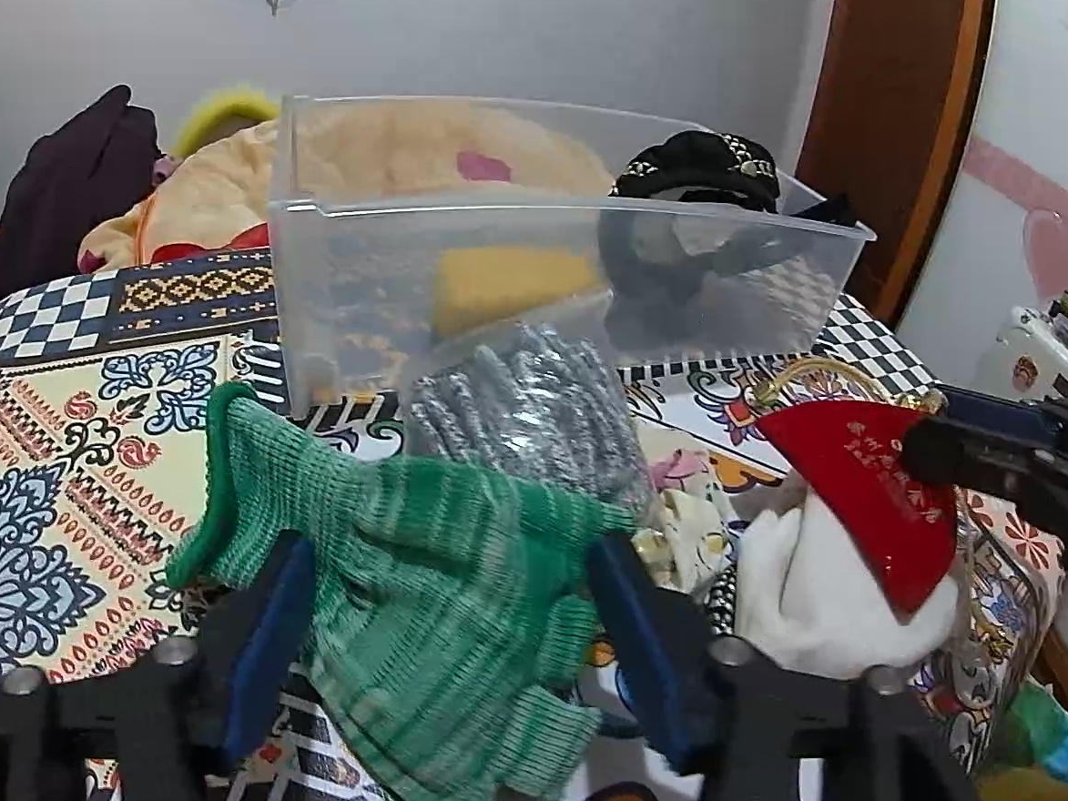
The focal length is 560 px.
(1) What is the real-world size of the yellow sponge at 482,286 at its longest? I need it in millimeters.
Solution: 47
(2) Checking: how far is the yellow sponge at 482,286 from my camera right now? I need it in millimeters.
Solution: 171
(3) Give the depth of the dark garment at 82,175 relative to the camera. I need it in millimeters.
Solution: 616
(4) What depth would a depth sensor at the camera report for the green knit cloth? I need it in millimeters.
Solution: 101
